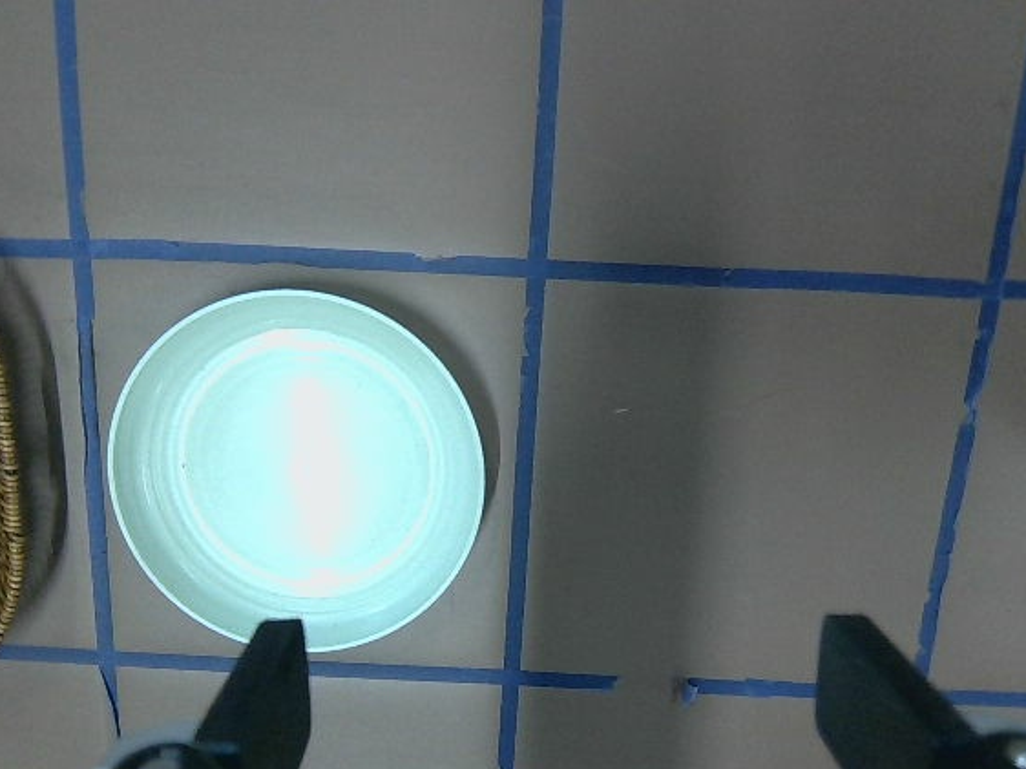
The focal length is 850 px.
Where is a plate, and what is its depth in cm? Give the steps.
Pixel: (296, 472)
Edges: (110, 441), (482, 496)
Span in pixels = √((482 − 110)² + (496 − 441)²) = 376 px
Real span ≈ 19.7 cm
Distance = focal length × real span ÷ span in pixels = 850 × 19.7 ÷ 376 = 44.5 cm
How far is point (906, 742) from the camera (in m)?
0.11
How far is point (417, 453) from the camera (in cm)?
46.0
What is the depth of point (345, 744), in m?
0.51
